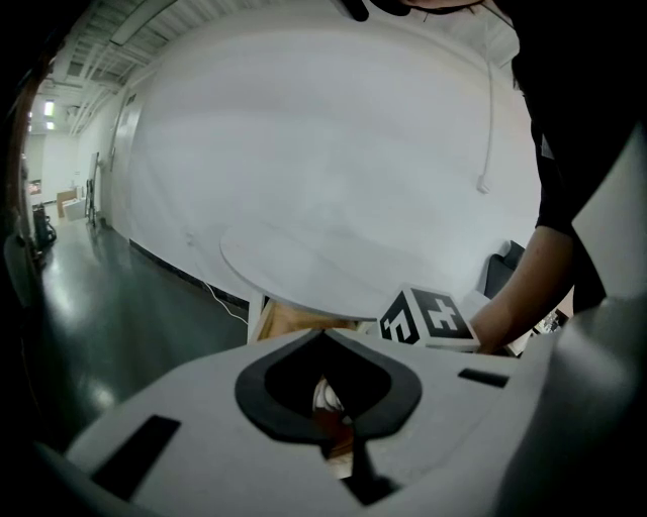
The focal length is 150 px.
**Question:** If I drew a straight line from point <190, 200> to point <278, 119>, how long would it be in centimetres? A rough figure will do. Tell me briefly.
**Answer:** My estimate is 81 cm.

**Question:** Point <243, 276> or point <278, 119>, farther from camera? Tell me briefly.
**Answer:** My answer is point <278, 119>.

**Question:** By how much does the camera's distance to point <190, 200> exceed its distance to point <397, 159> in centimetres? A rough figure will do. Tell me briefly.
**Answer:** Approximately 19 cm.

